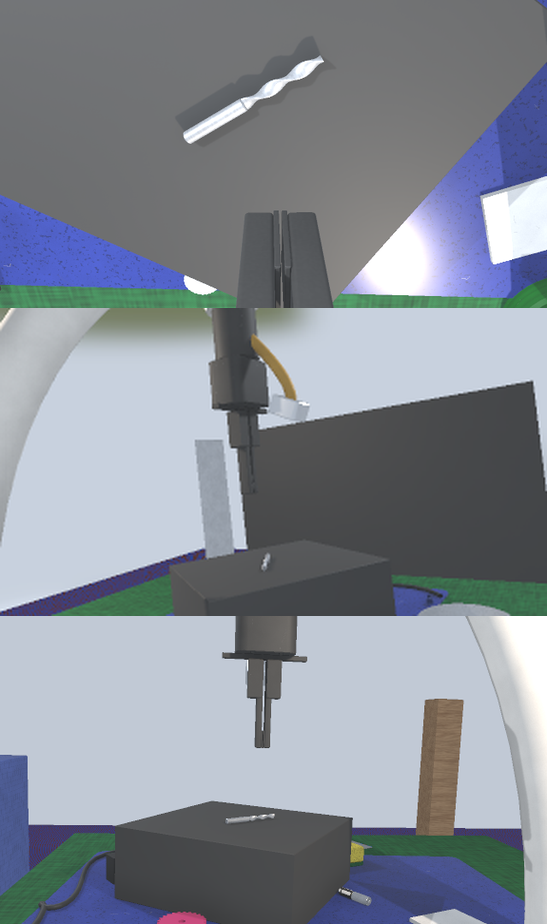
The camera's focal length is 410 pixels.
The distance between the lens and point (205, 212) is 0.214 m.
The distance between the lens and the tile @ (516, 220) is 0.321 m.
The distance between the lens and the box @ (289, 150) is 0.199 m.
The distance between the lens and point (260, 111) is 0.191 m.
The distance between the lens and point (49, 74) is 0.182 m.
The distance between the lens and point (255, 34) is 0.175 m.
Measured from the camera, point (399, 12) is 0.172 m away.
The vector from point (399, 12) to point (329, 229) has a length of 0.114 m.
